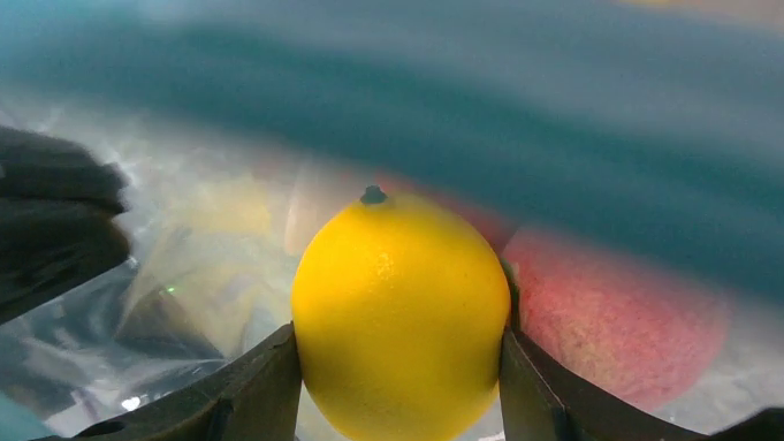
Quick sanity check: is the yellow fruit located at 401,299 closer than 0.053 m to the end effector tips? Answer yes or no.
Yes
